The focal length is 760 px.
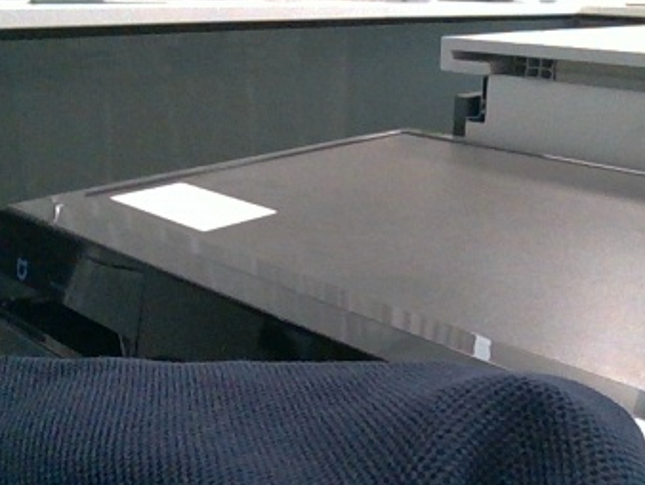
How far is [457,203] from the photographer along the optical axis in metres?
0.624

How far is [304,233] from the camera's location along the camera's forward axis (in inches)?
21.23

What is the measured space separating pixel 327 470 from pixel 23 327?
523 mm

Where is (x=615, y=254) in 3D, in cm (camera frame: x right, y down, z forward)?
(19.9, 0.8, 50.3)

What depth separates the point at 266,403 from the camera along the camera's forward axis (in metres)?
0.088

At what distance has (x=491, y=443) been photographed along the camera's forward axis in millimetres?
73

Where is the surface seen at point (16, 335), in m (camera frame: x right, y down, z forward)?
(-0.217, 0.066, 0.554)

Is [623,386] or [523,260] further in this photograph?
[523,260]

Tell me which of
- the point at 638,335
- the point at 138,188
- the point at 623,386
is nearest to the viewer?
the point at 623,386

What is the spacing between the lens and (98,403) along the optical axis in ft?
0.301

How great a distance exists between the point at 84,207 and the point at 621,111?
52.6 cm

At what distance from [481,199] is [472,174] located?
0.087 m

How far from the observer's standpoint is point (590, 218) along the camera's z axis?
58.3 cm

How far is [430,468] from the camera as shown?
72 mm

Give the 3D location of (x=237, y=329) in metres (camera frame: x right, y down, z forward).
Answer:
(-0.045, 0.047, 0.411)

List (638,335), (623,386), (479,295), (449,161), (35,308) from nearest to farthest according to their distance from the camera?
(623,386) < (638,335) < (479,295) < (35,308) < (449,161)

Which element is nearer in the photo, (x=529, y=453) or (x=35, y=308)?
(x=529, y=453)

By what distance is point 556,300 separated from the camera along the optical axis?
42.6 centimetres

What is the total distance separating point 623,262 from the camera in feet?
1.595

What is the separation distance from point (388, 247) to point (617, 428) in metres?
0.445

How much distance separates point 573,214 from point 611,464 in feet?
1.822

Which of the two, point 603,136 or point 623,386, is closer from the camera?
point 623,386

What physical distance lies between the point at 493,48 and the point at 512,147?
112 mm
